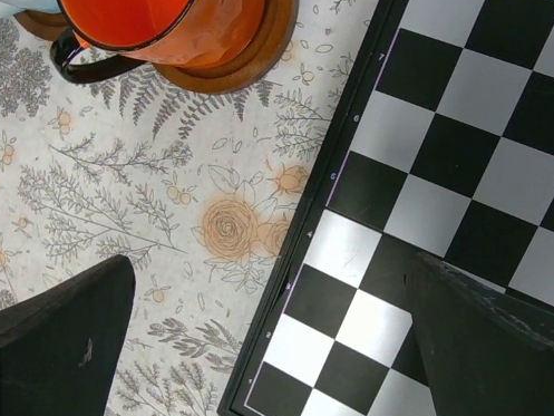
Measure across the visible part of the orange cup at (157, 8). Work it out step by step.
True span ≈ 10.8 cm
Edges: (61, 8), (263, 8)
Span in pixels = 263 - 61 = 202 px
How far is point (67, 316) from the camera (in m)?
0.102
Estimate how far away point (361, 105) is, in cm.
27.0
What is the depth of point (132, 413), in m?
0.371
